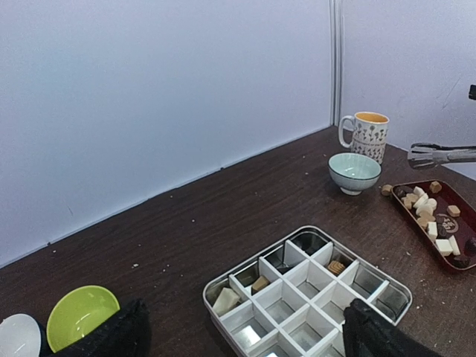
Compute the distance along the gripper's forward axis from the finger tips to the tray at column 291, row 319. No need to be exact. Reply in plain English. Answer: Approximately 91 millimeters.
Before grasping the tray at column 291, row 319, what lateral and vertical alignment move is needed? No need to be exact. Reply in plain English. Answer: Move the gripper 47 millimeters to the right and 134 millimeters down.
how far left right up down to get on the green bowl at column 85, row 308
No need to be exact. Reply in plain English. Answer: Just 225 millimeters to the left and 181 millimeters down.
